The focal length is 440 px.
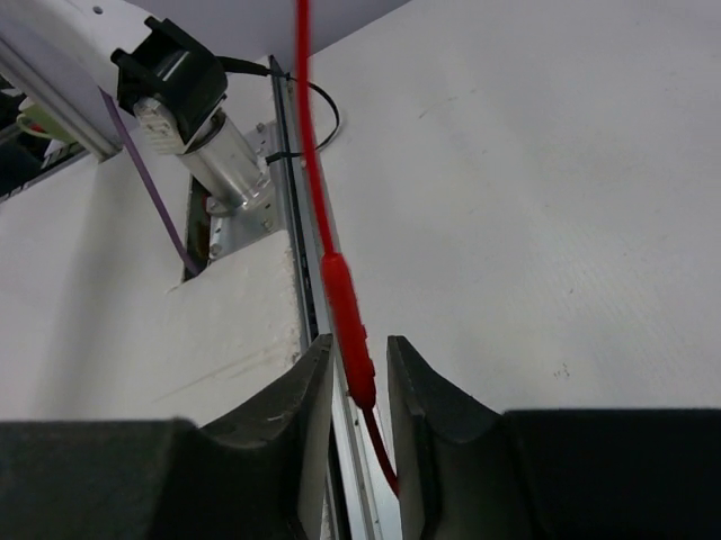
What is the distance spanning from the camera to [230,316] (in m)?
0.384

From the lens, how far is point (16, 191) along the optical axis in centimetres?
79.2

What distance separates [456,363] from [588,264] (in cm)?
10.6

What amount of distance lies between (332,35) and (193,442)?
724 mm

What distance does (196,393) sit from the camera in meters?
0.349

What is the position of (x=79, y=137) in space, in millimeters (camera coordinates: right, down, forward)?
(-437, -207, 668)

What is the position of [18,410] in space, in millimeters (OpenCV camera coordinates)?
(-344, 136, 434)

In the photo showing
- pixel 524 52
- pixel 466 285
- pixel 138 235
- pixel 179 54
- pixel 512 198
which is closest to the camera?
pixel 466 285

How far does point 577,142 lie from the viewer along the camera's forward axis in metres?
0.345

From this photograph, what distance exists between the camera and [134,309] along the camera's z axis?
0.449m

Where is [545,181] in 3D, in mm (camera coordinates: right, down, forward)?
(137, -70, 335)

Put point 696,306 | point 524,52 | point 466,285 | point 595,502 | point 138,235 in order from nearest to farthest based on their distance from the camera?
point 595,502
point 696,306
point 466,285
point 524,52
point 138,235

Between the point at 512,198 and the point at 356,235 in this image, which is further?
the point at 356,235

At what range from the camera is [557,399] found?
24.5 cm

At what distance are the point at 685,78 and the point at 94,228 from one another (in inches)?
26.12

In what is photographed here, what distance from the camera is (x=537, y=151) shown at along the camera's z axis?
0.356 metres

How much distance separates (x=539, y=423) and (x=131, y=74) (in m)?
0.410

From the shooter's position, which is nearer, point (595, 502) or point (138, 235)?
point (595, 502)

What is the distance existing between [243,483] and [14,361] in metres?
0.581

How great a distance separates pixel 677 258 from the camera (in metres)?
0.263

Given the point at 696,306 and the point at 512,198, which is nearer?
the point at 696,306

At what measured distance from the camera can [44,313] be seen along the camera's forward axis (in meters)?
0.517

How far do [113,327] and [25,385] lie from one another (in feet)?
0.372
